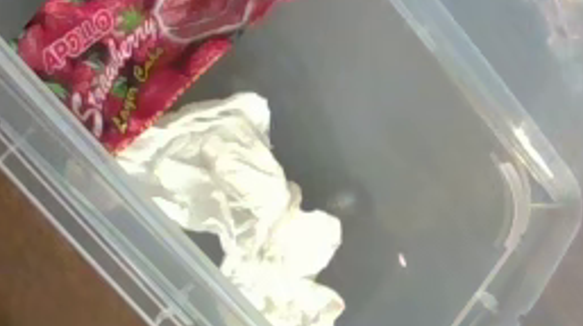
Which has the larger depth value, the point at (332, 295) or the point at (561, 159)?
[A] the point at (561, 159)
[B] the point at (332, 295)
[A]
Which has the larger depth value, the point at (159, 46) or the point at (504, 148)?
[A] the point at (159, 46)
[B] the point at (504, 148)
[B]
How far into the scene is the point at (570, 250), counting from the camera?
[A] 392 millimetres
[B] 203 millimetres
[A]
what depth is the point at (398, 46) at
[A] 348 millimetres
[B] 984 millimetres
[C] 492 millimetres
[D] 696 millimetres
[A]
